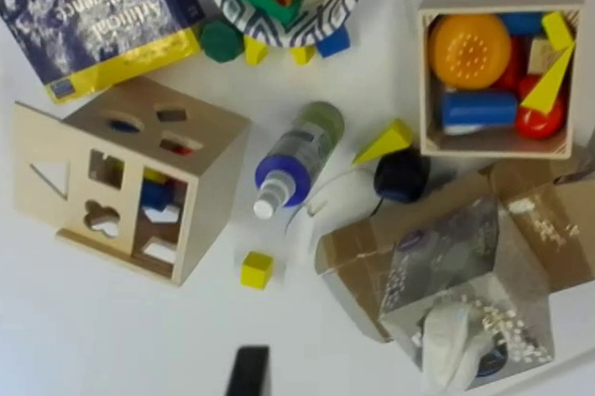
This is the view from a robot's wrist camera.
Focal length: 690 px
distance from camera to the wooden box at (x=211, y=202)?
roughly 70.6 centimetres
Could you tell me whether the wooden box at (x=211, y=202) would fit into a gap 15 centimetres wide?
nope
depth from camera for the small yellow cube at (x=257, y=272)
roughly 83.6 centimetres
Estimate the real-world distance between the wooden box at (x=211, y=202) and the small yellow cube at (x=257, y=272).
roughly 15.1 centimetres
